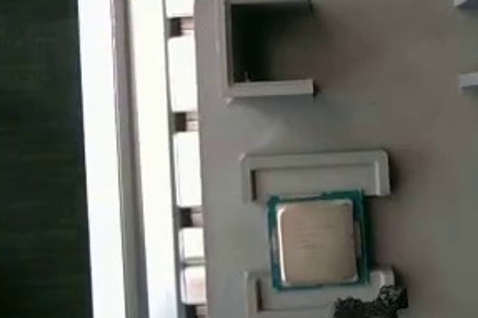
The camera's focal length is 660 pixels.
- Estimate the small square cpu at (317, 232)'s real width, not how big it looks in the image.
A: 80 millimeters
B: 17 millimeters
C: 8 millimeters
D: 37 millimeters
- D
- Find the distance between the small square cpu at (317, 232) and the camera.
A: 402 millimeters
B: 256 millimeters
C: 633 millimeters
D: 996 millimeters
- B
